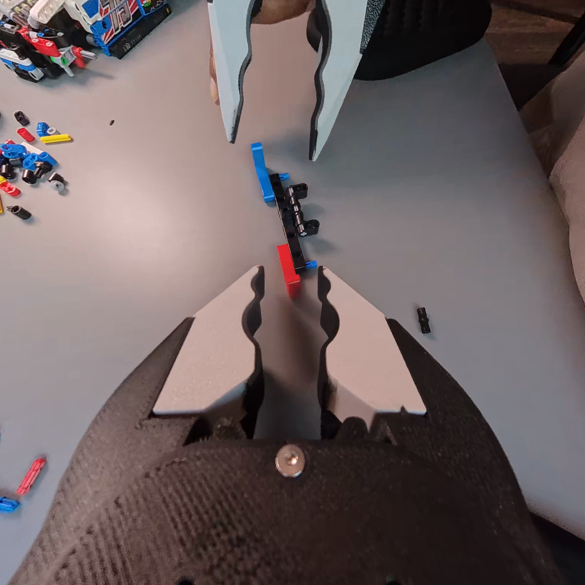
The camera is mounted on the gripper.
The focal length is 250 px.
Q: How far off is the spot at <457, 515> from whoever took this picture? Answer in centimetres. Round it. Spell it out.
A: Four centimetres
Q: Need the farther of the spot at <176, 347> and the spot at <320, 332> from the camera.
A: The spot at <320, 332>
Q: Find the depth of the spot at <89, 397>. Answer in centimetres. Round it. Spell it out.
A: Fourteen centimetres
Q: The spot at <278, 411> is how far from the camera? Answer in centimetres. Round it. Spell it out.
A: Fourteen centimetres
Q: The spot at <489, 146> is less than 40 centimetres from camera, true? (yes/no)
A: Yes
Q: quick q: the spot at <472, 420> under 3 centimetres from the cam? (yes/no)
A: No
